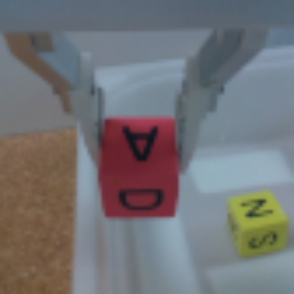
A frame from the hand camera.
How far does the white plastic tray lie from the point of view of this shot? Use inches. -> 15.5
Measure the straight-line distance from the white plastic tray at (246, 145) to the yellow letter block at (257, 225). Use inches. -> 5.4
